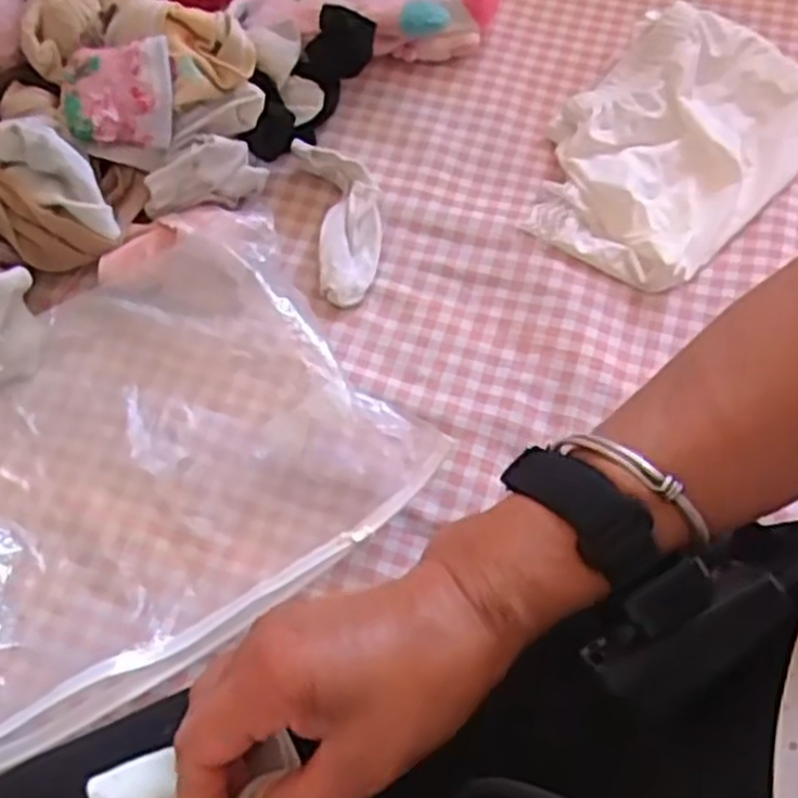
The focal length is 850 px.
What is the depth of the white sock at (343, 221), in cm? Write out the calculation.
Opposite edges: (321, 147), (354, 307)
Real size ≈ 11.4 cm
Apparent size = √((354 - 321)² + (307 - 147)²) = 163 px
Distance from the camera = focal length · real size / apparent size = 850 · 11.4 / 163 = 59.4 cm
